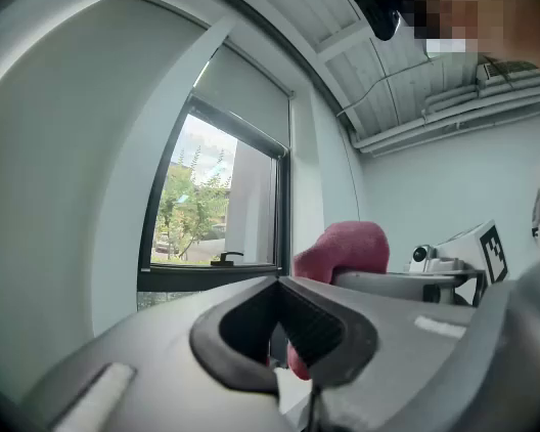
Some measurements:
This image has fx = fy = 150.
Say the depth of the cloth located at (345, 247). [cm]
about 10.7 cm

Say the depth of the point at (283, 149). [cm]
about 102.9 cm

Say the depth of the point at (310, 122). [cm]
about 98.2 cm

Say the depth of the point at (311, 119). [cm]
about 97.9 cm

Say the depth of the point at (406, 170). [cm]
about 162.3 cm

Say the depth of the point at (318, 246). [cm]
about 10.8 cm

